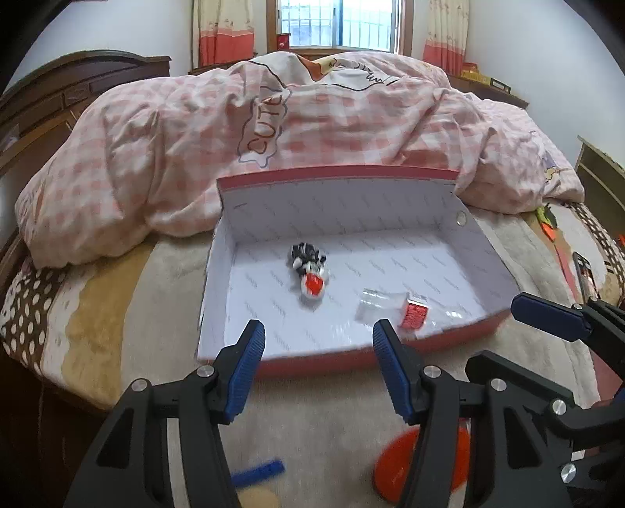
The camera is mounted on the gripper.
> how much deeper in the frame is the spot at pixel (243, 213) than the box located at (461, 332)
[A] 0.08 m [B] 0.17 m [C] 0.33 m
A
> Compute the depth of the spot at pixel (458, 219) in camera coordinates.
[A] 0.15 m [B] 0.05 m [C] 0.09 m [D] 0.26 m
D
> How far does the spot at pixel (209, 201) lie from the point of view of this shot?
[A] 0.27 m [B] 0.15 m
A
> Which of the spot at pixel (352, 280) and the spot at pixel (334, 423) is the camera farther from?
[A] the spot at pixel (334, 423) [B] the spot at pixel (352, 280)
B
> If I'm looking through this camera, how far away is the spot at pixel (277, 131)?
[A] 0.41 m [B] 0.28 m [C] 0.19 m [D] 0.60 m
B
